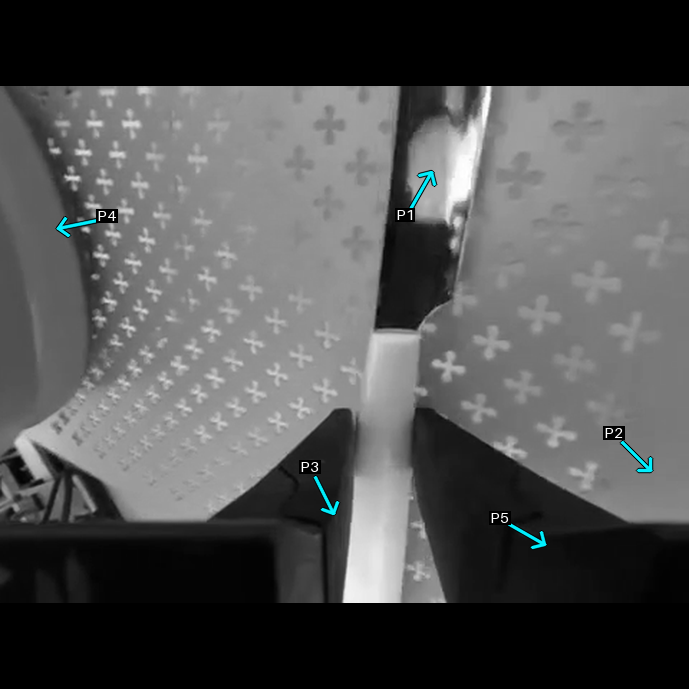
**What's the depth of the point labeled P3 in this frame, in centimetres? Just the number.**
6.3

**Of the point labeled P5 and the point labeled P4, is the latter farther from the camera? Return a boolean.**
true

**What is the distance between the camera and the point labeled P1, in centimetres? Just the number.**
8.5

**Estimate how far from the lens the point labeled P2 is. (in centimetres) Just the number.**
8.7

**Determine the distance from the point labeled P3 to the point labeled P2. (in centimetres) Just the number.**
6.3

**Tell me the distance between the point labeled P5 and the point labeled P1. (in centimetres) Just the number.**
6.4

